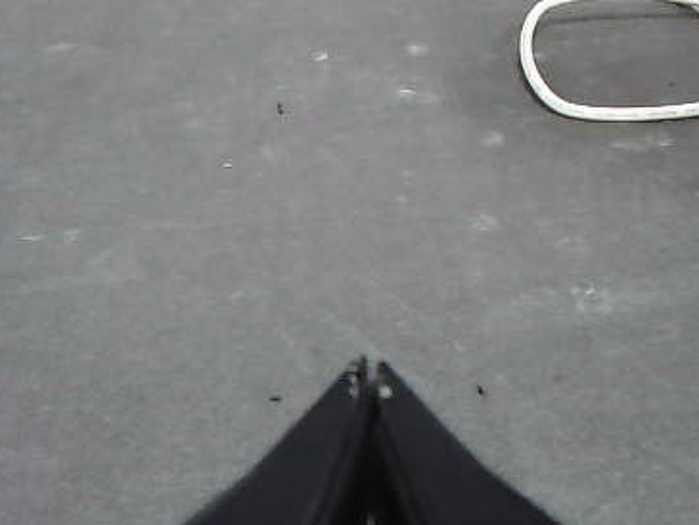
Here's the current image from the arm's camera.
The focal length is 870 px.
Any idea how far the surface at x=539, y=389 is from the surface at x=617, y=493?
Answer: 4.8 cm
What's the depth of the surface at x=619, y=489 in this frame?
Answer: 27.0 cm
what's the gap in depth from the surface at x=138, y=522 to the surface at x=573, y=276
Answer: 8.8 cm
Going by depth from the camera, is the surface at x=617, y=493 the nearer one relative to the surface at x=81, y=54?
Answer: yep
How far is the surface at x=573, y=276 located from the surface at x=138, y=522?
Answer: 19.4 cm
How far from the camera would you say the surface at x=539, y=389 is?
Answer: 30.6 cm
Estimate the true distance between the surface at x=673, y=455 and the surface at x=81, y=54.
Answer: 47.1 cm
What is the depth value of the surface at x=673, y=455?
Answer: 27.9 cm
